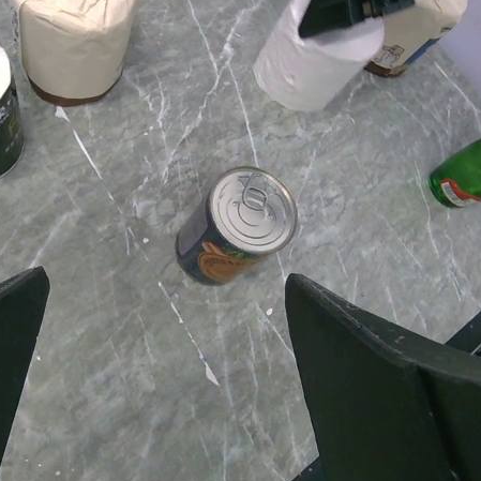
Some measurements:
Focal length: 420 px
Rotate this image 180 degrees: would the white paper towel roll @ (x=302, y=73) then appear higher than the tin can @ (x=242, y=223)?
no
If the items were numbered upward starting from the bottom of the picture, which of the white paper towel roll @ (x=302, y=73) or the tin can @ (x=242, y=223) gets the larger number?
the white paper towel roll
